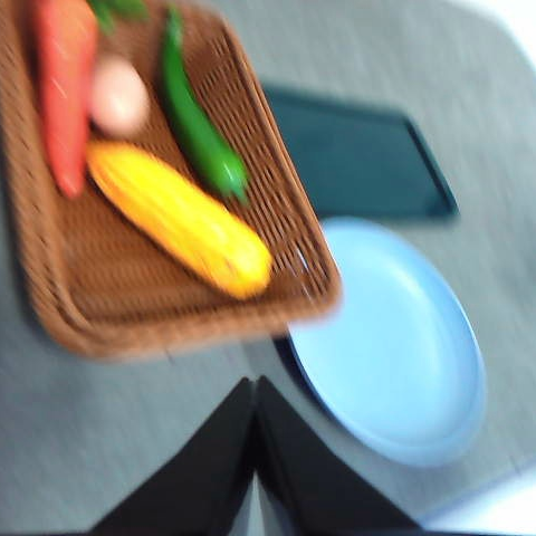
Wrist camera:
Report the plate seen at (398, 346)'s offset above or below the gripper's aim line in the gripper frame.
14.8 cm down
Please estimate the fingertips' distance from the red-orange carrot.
about 28.6 cm
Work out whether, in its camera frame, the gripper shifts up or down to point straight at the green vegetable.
up
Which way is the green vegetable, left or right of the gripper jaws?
left
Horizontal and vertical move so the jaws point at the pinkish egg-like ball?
9.5 cm to the left and 6.0 cm up
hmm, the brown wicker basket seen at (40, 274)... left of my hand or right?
left
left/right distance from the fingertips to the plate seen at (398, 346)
12.4 cm to the right
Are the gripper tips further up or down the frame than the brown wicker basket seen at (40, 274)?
down
